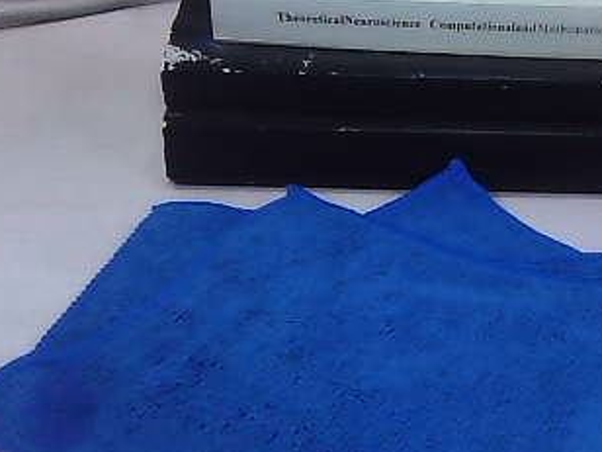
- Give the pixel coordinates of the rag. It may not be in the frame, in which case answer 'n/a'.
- (401, 417)
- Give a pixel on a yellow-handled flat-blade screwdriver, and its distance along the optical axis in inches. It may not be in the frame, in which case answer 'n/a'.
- n/a
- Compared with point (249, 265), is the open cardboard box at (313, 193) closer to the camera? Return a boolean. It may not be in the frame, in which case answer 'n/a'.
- n/a
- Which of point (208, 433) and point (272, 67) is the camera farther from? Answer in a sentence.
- Point (272, 67), it's more distant.
